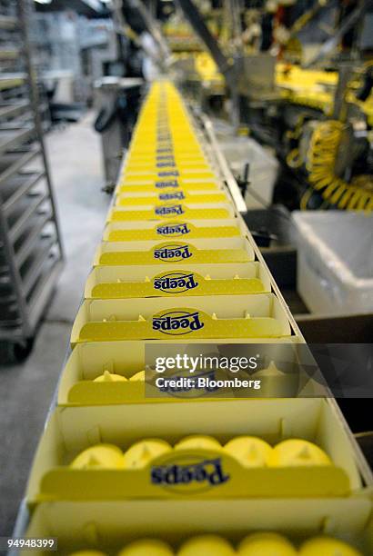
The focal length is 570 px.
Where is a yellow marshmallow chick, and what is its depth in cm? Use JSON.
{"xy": [297, 454], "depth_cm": 38.7}
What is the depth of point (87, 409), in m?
0.409
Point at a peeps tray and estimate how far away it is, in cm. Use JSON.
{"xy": [193, 461], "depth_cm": 37.2}
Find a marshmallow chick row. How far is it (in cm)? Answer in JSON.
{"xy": [233, 448], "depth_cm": 40.0}
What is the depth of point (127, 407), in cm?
41.2
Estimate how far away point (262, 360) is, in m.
0.477
